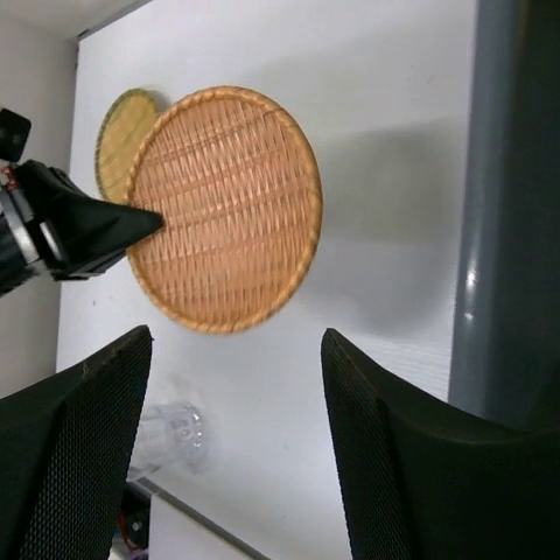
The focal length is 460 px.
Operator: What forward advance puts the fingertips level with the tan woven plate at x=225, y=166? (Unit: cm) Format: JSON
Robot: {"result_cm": 19.3}
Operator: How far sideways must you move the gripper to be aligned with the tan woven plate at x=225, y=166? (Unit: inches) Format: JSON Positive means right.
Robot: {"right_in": -0.6}
